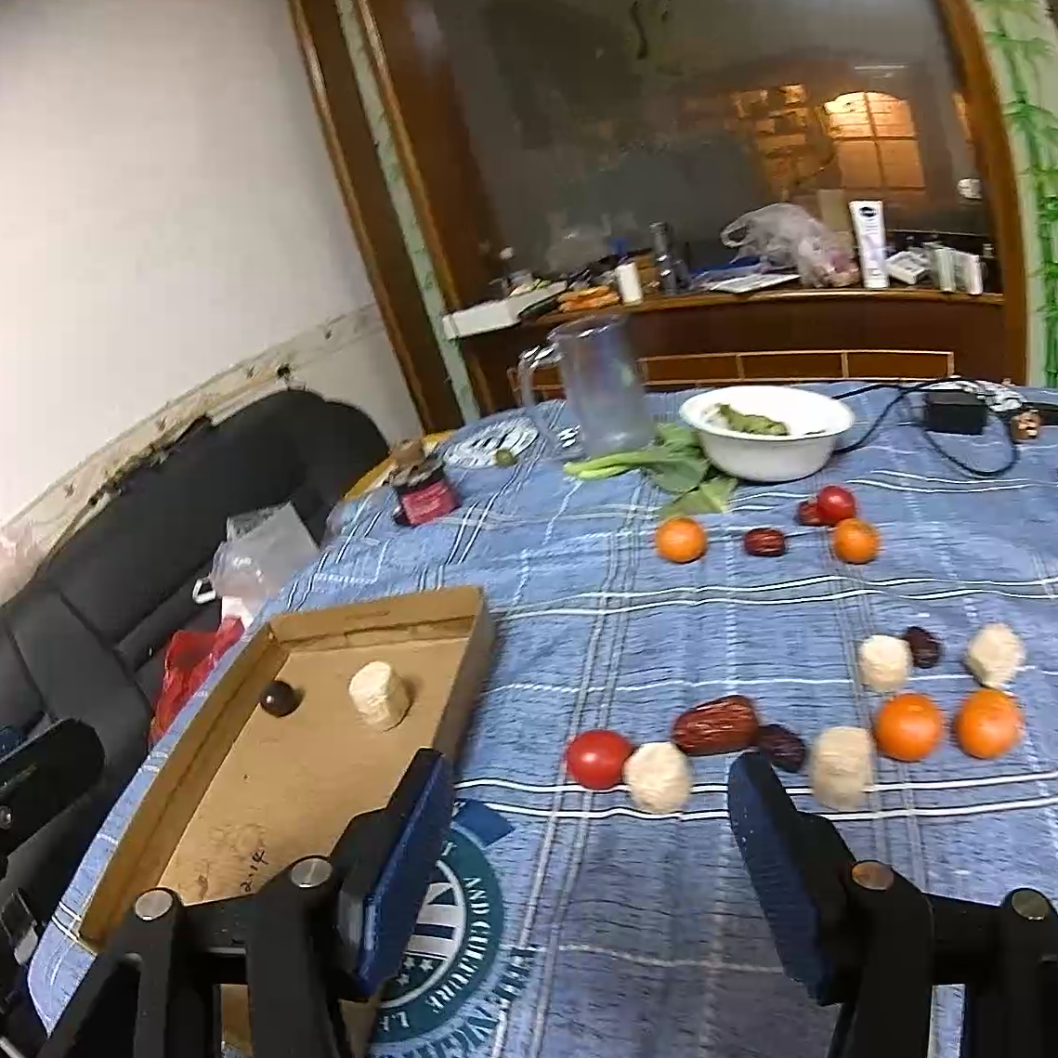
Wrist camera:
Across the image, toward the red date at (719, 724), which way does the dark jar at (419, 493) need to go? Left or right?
right
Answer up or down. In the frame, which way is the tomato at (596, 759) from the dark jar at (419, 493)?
down
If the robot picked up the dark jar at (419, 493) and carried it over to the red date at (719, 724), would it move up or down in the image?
down
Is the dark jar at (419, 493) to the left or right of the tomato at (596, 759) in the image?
left
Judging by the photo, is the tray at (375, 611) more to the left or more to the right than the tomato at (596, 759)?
left
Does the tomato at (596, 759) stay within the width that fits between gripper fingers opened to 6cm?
yes
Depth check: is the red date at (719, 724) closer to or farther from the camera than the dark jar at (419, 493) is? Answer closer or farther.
closer
